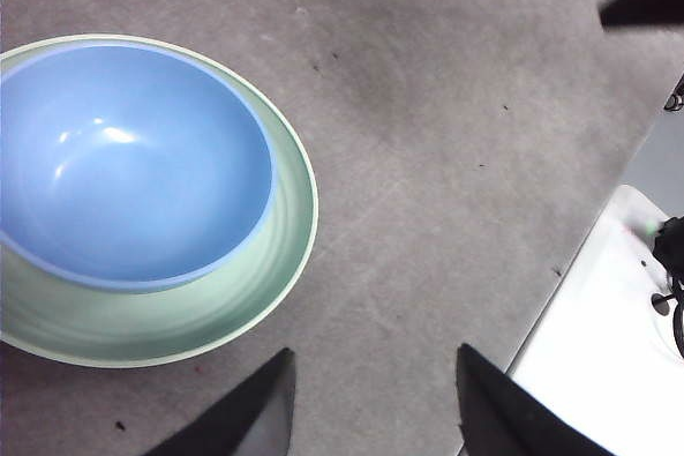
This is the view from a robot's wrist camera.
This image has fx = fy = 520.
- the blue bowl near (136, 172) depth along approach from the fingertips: 0.179 meters
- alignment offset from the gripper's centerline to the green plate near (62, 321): left: 0.145 meters, down: 0.050 meters
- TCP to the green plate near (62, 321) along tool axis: 0.107 meters
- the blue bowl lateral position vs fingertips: left: 0.134 meters
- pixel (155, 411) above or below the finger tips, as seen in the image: below
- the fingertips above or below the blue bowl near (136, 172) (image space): below
